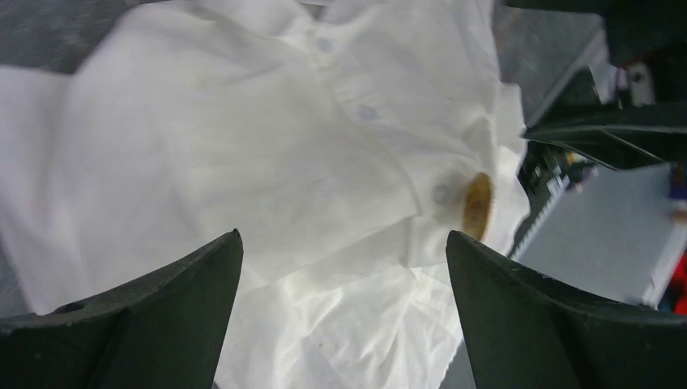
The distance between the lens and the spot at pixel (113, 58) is 17.8 centimetres.
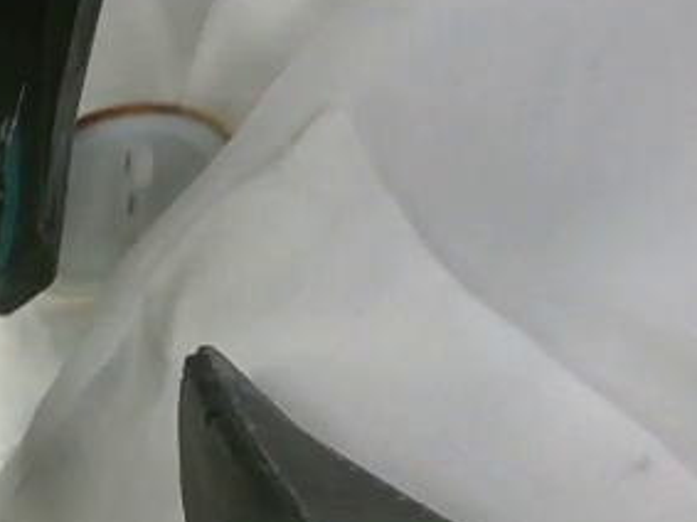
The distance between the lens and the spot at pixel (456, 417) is 16.6 centimetres.
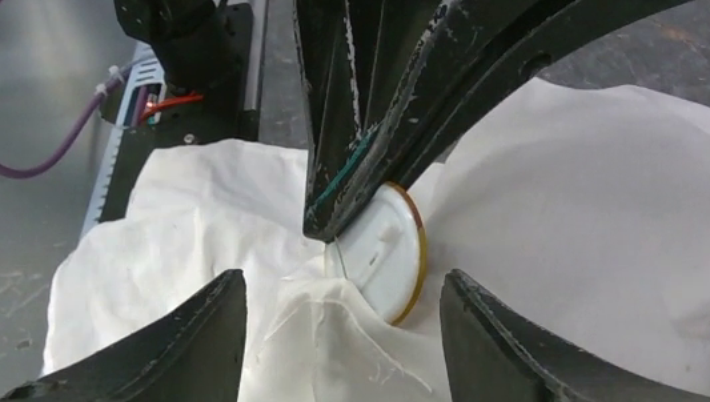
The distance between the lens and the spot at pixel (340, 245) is 17.7 centimetres.
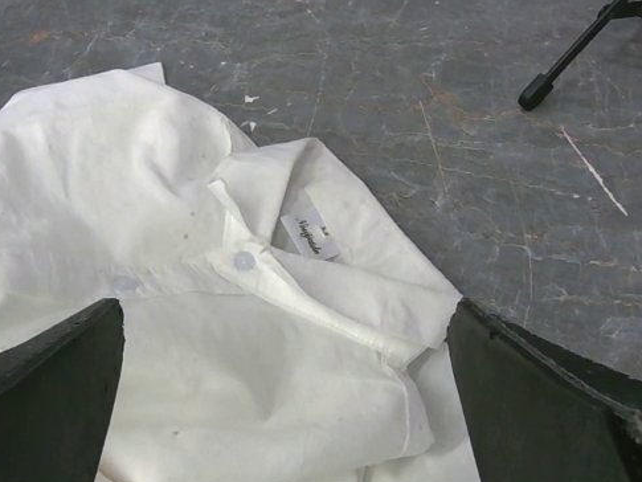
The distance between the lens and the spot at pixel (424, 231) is 34.2 centimetres.
